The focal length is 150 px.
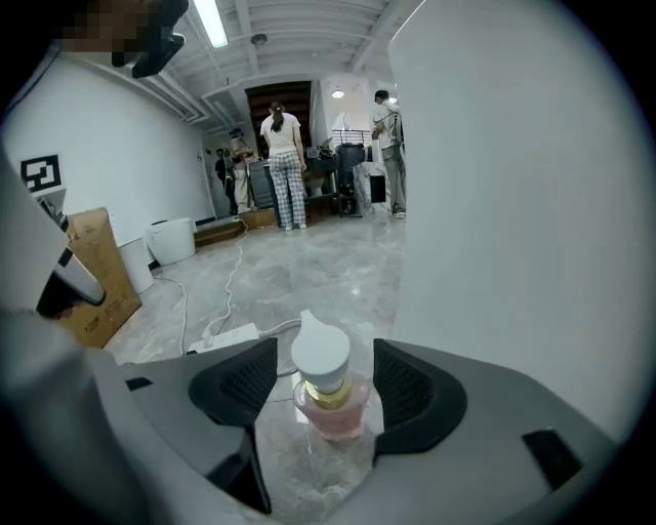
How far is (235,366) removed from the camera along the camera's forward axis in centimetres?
5.4

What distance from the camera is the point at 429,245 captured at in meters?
0.171

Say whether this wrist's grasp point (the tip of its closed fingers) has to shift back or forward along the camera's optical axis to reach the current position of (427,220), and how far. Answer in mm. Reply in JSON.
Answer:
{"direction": "forward", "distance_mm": 59}

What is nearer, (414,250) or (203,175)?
(414,250)

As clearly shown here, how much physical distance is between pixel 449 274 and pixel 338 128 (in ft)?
11.539

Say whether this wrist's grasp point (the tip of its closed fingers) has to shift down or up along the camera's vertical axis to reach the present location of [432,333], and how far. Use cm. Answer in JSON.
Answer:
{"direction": "down", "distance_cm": 4.4}

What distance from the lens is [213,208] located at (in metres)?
3.131

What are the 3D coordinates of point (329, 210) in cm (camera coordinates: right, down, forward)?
(7.6, -93.6, 262.8)

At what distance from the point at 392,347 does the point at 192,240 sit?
7.361 ft

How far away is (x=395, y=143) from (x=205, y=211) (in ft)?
11.929

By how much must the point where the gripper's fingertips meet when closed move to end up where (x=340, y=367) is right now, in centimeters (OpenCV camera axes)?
(1.7, 1.5, -1.5)

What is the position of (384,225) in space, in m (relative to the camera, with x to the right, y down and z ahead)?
(0.610, -0.401, 1.505)

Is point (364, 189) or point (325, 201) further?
point (325, 201)

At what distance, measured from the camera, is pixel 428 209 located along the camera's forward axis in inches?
6.31

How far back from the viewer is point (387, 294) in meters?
0.515

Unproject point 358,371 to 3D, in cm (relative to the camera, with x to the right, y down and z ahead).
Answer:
(7.0, 22.8, 28.9)

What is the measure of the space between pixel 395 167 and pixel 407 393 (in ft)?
7.092

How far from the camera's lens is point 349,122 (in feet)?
7.953

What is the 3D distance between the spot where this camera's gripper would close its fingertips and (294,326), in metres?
0.366

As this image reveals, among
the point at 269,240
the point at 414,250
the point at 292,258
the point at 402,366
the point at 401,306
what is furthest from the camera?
the point at 269,240

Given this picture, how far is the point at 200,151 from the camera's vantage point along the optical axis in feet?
7.948

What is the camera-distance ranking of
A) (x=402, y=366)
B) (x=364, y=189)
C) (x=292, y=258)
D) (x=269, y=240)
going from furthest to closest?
(x=364, y=189), (x=269, y=240), (x=292, y=258), (x=402, y=366)

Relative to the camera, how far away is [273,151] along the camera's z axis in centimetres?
141.4

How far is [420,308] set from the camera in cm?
20.5

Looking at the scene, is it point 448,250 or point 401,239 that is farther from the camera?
point 401,239

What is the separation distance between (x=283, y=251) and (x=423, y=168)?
1.052m

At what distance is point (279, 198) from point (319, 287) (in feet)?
4.842
